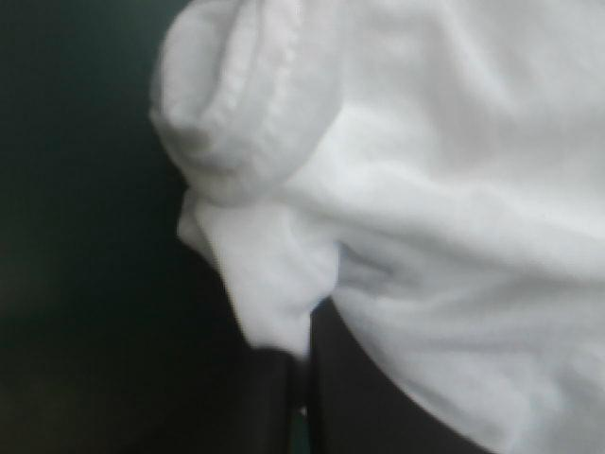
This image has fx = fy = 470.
What's the depth to point 274,393? A rough figure will do. Don't use digits.
Answer: Seven centimetres.
Now determine: point 234,198 or point 66,215, which is farther from the camera?
Answer: Point 66,215.
What distance separates point 56,376 from the camera? A rough figure will do. Don't use digits.
Answer: Eleven centimetres.
What's the straight distance from point 56,376 over to point 377,288? A rough figure will do. Don't use digits.
Answer: Eight centimetres.
